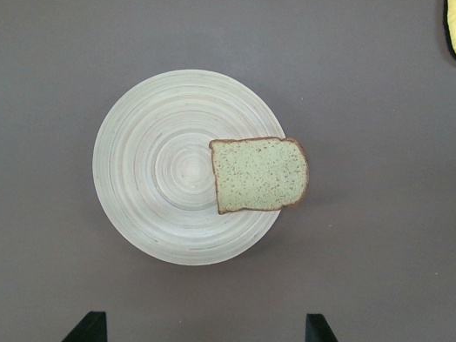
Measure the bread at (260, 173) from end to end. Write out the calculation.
True size: about 13.9 cm
Endpoints: (215, 176), (308, 170)
Apparent size = sqrt((308 - 215)^2 + (176 - 170)^2) = 93 px
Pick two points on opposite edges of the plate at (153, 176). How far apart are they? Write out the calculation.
True size: about 29.9 cm
Endpoints: (180, 264), (194, 69)
Apparent size = sqrt((194 - 180)^2 + (264 - 69)^2) = 196 px
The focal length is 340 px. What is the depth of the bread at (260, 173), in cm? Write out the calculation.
Distance from the camera = focal length * true size / apparent size = 340 * 13.9 / 93 = 50.8 cm
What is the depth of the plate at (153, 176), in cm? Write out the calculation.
Distance from the camera = focal length * true size / apparent size = 340 * 29.9 / 196 = 51.9 cm
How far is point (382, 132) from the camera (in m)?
0.533
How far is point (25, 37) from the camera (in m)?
0.505
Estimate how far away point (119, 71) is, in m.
0.518
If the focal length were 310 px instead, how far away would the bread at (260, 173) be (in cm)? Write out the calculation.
Distance from the camera = focal length * true size / apparent size = 310 * 13.9 / 93 = 46.3 cm
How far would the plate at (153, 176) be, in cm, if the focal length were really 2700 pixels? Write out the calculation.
Distance from the camera = focal length * true size / apparent size = 2700 * 29.9 / 196 = 411.9 cm
